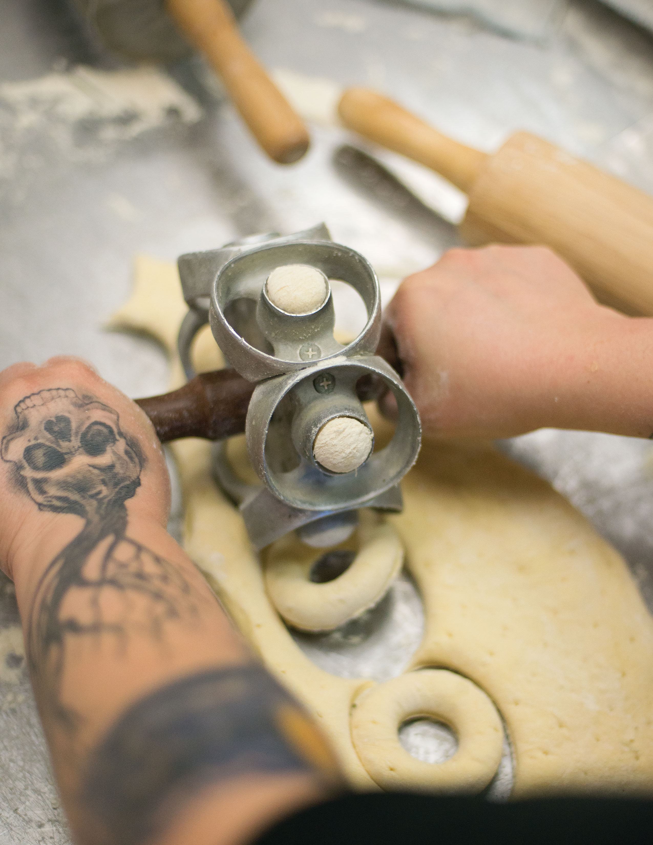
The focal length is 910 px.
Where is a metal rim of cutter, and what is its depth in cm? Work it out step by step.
Location: (307, 472)
Endpoints: (248, 442), (421, 435)
Span in pixels = sqrt((421 - 248)^2 + (442 - 435)^2) = 173 px
Physical span ≈ 8.3 cm
Distance from the camera = focal length * physical span / span in pixels = 910 * 8.3 / 173 = 43.7 cm
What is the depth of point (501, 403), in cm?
47.0
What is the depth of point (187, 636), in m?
0.345
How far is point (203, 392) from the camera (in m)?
0.462
